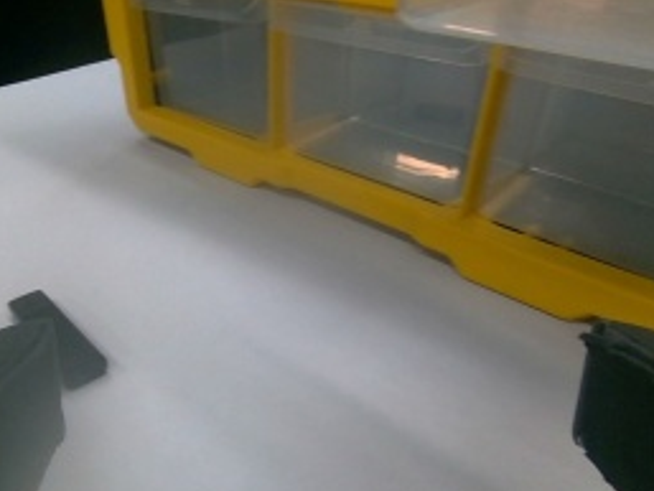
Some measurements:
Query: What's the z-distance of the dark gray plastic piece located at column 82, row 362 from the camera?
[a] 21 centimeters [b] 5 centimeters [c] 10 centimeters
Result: a
